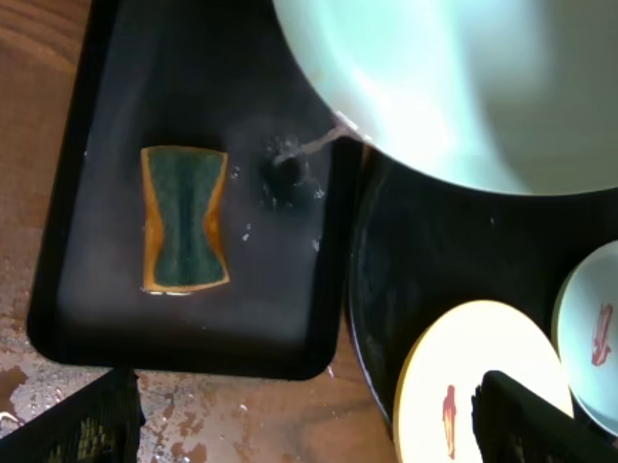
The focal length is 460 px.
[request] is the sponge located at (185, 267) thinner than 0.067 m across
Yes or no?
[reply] yes
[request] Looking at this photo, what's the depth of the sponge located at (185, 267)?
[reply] 29.1 cm
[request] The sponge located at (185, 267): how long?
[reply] 9.3 cm
